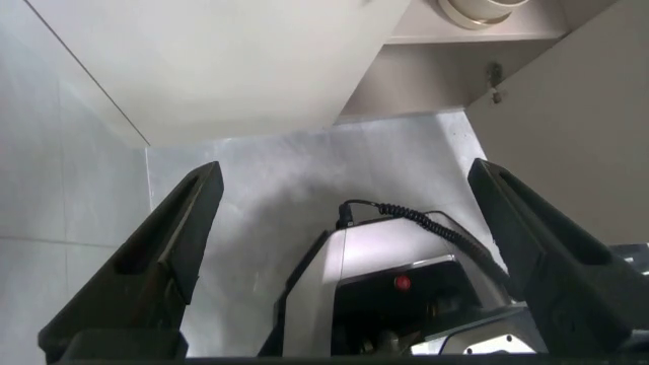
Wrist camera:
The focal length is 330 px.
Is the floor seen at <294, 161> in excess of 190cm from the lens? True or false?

False.

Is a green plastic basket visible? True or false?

False.

